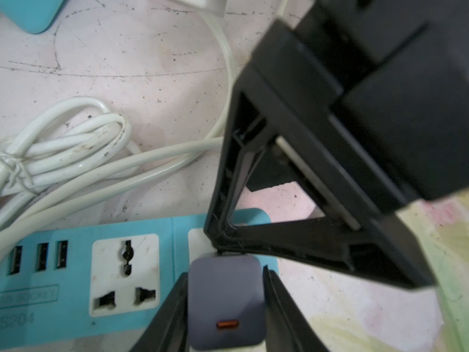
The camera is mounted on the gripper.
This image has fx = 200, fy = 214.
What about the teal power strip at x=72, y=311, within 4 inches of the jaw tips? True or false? true
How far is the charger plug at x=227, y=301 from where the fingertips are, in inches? ~1 inch
